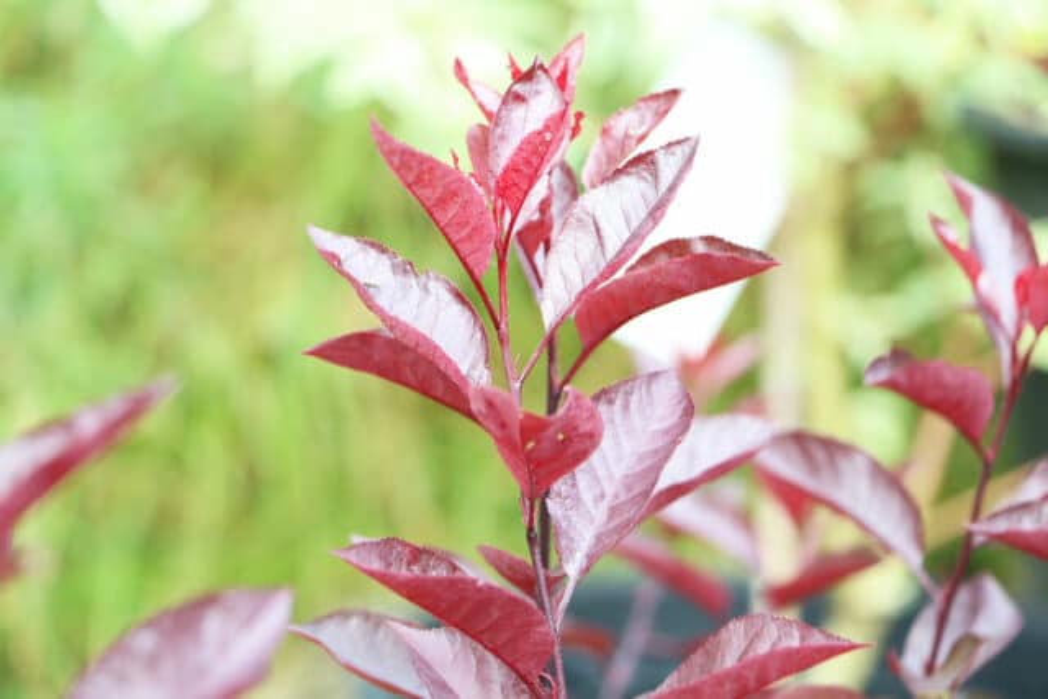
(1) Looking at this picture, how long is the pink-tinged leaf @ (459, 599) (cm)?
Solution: 5
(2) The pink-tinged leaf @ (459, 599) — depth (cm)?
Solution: 42
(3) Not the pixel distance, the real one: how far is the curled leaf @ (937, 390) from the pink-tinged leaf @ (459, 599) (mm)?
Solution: 164
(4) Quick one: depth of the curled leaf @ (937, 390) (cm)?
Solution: 52
